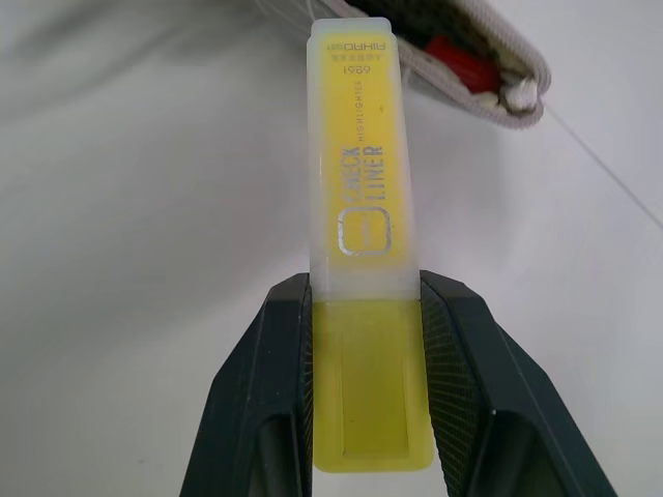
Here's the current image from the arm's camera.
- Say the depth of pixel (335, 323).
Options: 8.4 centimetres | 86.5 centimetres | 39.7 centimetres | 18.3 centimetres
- 8.4 centimetres
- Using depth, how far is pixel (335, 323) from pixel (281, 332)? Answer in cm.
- 1.8 centimetres
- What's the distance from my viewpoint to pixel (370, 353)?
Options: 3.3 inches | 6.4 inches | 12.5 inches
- 3.3 inches
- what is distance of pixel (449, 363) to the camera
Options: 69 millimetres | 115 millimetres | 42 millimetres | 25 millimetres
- 69 millimetres
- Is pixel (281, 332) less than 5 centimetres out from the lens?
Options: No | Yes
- No
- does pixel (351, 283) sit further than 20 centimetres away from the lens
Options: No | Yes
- No
